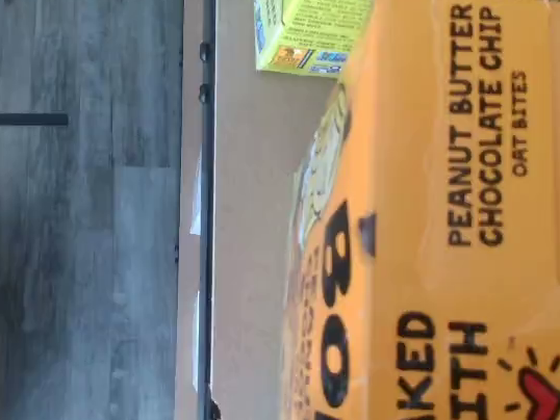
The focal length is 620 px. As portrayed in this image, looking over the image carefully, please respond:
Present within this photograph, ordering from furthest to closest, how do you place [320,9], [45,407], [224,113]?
1. [45,407]
2. [224,113]
3. [320,9]

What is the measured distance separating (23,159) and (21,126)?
5.2 cm

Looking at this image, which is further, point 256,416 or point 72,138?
point 72,138

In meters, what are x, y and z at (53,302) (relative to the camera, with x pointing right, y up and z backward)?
(-0.329, -0.134, -0.913)

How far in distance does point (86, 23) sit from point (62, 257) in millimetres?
372

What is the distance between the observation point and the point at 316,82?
277mm

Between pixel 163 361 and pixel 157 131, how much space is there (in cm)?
35.3

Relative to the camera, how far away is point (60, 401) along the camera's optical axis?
0.89 m

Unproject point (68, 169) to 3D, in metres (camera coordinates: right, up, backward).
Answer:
(-0.320, 0.060, -0.953)

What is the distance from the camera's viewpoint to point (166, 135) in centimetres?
98.9

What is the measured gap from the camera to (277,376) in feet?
0.82

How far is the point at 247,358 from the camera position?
0.822ft

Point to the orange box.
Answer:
(459, 221)

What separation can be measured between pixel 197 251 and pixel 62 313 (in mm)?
221

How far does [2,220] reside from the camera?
0.92m

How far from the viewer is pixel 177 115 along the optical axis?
39.25 inches

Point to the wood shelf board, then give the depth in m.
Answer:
(240, 221), 0.261 m

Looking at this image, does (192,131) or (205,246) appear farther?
(192,131)

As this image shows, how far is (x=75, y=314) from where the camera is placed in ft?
3.00
